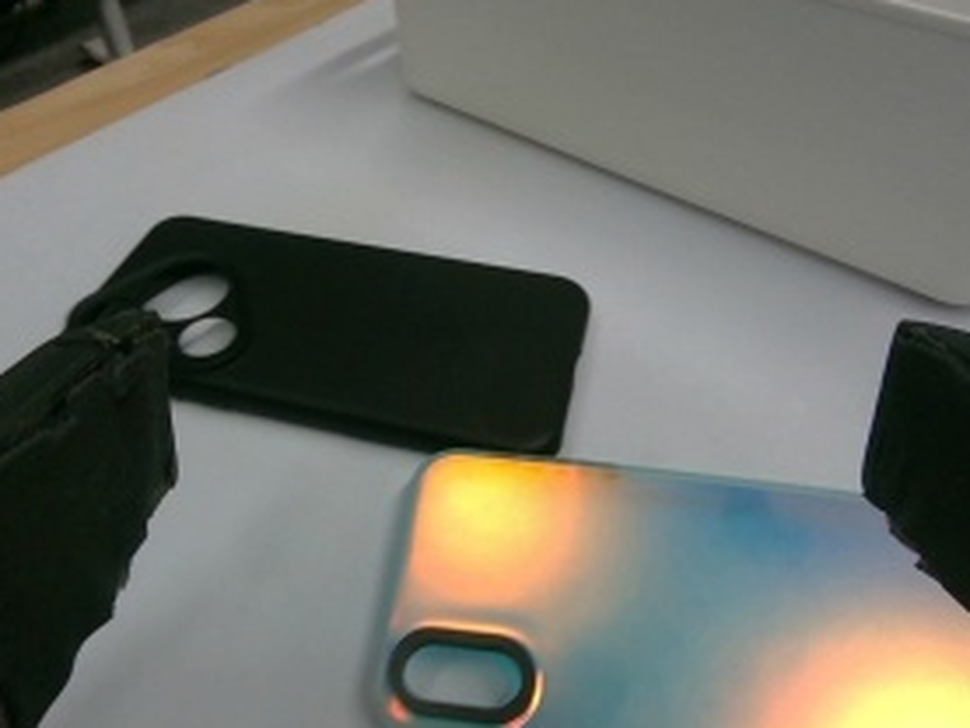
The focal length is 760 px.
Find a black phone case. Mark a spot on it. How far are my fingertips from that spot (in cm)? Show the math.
Where the fingertips would meet: at (512, 373), depth ≈ 11.4 cm
Black phone case: at (400, 348), depth ≈ 23.8 cm
Ahead = object depth - fingertip depth = 23.8 - 11.4 = 12.4 cm
Right of the fingertips ≈ -2.4 cm
Down from the fingertips ≈ 0.0 cm
Total distance = √(ahead² + right² + down²) = √(12.4² + (-2.4)² + 0.0²) = 12.6 cm
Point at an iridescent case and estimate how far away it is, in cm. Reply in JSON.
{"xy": [646, 607], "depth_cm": 17.9}
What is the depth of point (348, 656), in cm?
18.1
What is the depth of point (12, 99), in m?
1.661
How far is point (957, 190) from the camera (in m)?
0.229
